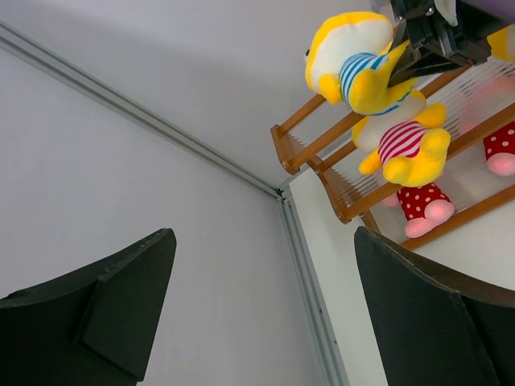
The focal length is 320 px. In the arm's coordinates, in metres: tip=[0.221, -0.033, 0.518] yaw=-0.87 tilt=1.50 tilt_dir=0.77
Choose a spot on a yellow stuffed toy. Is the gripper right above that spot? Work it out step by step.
Yellow stuffed toy: pixel (349, 60)
Going straight down, the gripper lands at: (502, 351)
Offset right in the picture ≈ 0.017 m, ignoring height (the point only appears left of the landing spot because of the viewpoint)
Offset up in the picture ≈ 0.267 m
Picture right, in the arm's axes = (cos(yaw), sin(yaw)) = (cos(-0.87), sin(-0.87)) = (0.645, -0.764)
Picture up, in the arm's axes = (-sin(yaw), cos(yaw)) = (0.764, 0.645)
Move = offset right × picture right + offset up × picture up = 0.017 × (0.645, -0.764) + 0.267 × (0.764, 0.645) = (0.215, 0.159) m
Target = tip + move = (0.221, -0.033) + (0.215, 0.159) = (0.436, 0.126) m
Length of the move = √(0.215² + 0.159²) = 0.267 m
Lined up (within 0.02 m)? 0.267 ≥ 0.02, so no
